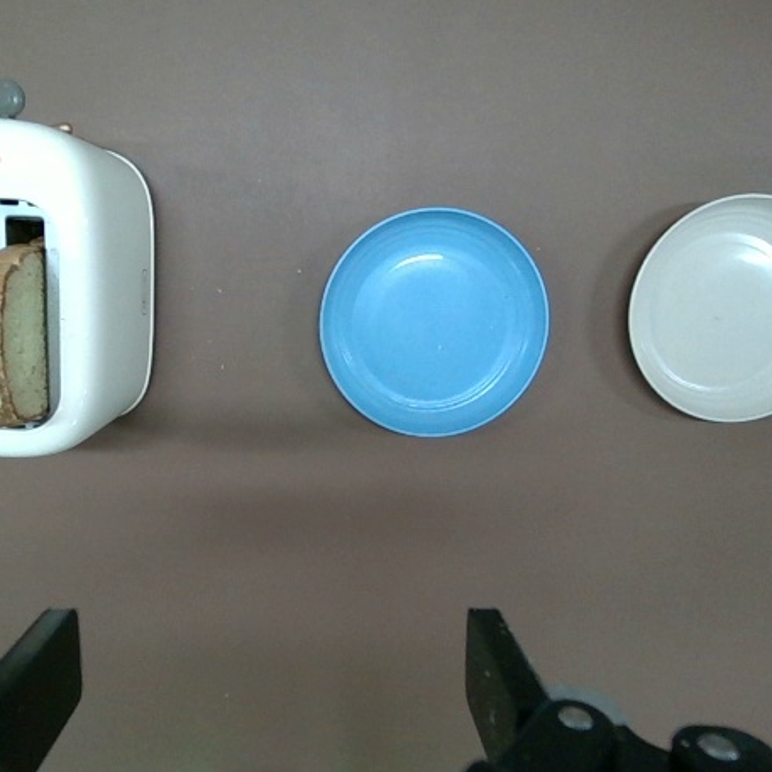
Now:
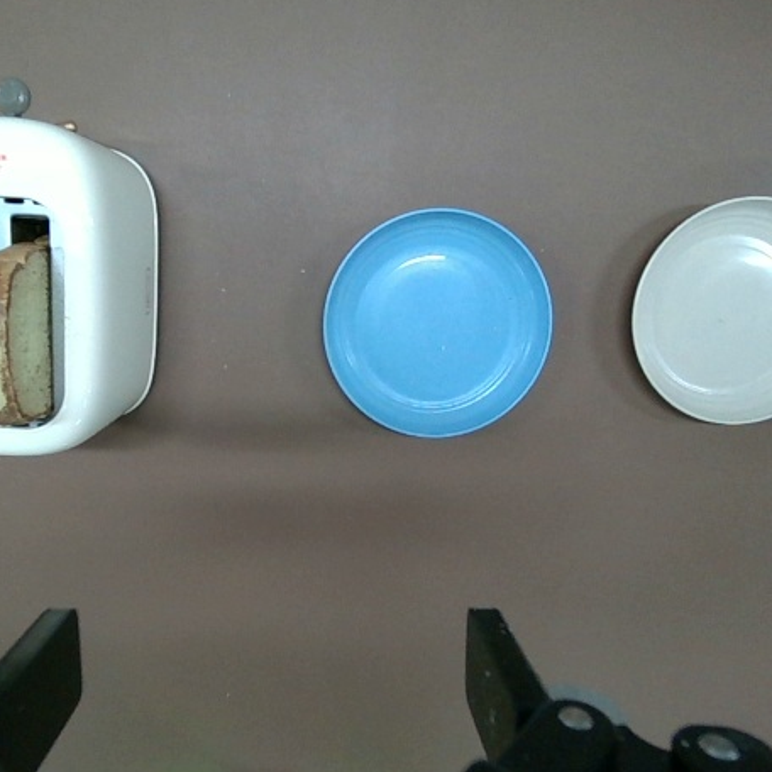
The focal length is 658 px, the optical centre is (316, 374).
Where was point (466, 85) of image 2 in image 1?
[461, 84]
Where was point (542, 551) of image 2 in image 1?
[540, 549]
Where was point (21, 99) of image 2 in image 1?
[15, 100]
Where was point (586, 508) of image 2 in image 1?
[584, 507]
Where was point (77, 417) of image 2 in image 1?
[73, 418]
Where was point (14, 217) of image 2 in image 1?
[9, 219]
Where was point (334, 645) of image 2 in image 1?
[333, 645]
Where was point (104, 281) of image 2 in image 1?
[99, 282]
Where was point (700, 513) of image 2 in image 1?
[698, 511]
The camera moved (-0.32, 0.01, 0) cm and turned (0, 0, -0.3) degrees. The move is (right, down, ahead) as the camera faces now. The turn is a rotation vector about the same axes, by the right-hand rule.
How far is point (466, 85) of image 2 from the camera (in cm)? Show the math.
Same point in image 1: (461, 84)
Lens distortion: small
Without the rotation = (461, 84) rotated by (0, 0, 0.3) degrees = (463, 85)
Disparity in x = 463 - 466 = -3 px, too small to triangulate
Estimated depth ~ 55.7 cm
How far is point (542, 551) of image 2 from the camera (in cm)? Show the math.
Same point in image 1: (540, 549)
Lens distortion: small
Without the rotation = (540, 549) rotated by (0, 0, 0.3) degrees = (539, 550)
Disparity in x = 539 - 542 = -3 px, too small to triangulate
Estimated depth ~ 62.6 cm
